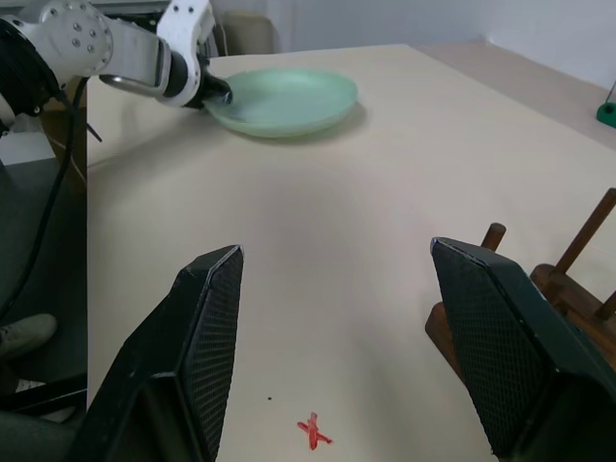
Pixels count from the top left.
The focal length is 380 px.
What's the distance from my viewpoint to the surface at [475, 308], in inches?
roughly 3.1 in
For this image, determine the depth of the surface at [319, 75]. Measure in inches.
roughly 22.0 in
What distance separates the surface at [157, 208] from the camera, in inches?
roughly 13.6 in
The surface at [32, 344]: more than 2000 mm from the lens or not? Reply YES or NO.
NO
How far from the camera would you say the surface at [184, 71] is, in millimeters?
roughly 401 mm
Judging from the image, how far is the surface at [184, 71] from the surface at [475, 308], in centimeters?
roughly 40.7 cm
